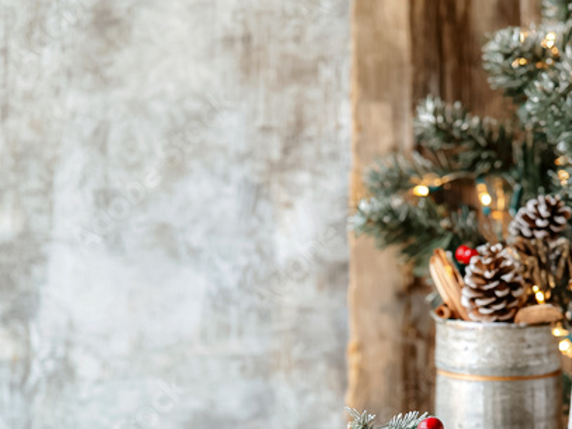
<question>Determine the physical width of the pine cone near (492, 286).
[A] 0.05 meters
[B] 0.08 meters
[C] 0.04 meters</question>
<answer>[A] 0.05 meters</answer>
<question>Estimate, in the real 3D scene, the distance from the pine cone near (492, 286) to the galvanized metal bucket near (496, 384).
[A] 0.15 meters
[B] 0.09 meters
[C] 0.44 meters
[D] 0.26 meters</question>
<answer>[B] 0.09 meters</answer>
